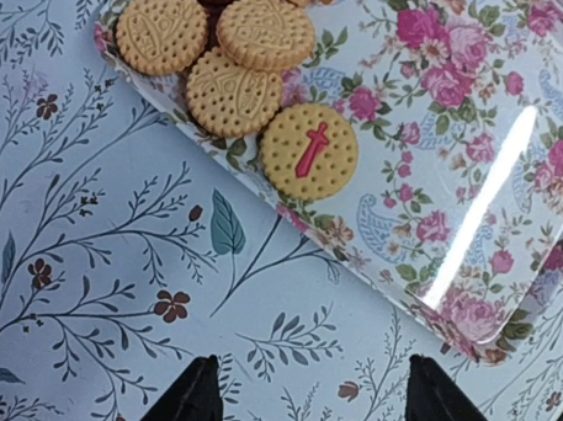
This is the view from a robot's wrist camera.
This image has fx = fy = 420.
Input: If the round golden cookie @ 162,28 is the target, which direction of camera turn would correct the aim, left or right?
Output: left
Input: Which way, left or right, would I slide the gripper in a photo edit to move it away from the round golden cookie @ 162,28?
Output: right
